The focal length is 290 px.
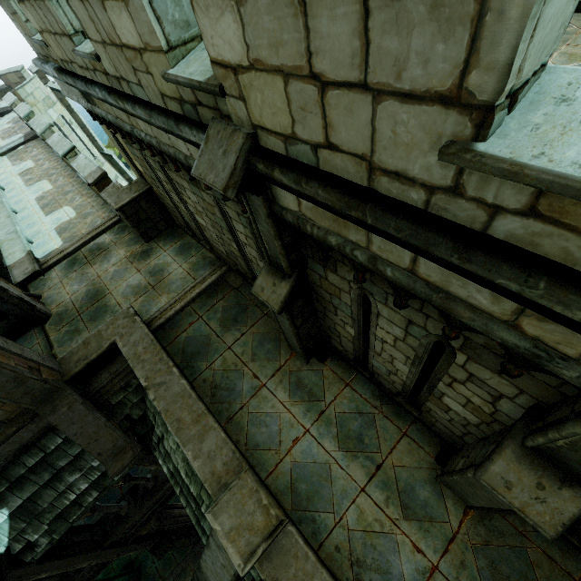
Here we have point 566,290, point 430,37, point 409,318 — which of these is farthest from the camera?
point 409,318

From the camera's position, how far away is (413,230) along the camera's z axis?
1729mm

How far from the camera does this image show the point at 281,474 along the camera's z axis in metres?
5.24

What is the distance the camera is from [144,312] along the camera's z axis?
797cm

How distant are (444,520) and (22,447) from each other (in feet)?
28.5

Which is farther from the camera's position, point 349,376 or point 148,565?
point 148,565

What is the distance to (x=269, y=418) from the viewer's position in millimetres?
5820

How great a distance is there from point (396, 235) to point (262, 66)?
1.42 metres

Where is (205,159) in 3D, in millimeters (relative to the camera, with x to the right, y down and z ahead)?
(-818, -1265, 2801)

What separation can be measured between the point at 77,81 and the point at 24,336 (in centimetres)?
713

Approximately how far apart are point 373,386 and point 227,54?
5579 mm

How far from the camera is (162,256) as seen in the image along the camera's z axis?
916 cm

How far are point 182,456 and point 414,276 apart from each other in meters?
6.39

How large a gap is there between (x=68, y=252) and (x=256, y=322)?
774 centimetres

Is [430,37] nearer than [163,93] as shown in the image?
Yes

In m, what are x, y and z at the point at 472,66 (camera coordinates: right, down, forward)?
(0.71, -0.87, 1.13)

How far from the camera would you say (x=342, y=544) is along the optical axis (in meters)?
4.54

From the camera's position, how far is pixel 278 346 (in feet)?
21.9

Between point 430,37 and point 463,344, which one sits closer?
point 430,37

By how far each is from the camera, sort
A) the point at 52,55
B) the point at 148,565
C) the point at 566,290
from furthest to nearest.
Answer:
1. the point at 148,565
2. the point at 52,55
3. the point at 566,290

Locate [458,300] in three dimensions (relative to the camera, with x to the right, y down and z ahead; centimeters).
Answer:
(121, 8, 209)

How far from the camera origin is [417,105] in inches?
54.2

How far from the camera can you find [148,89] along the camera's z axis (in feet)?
11.5
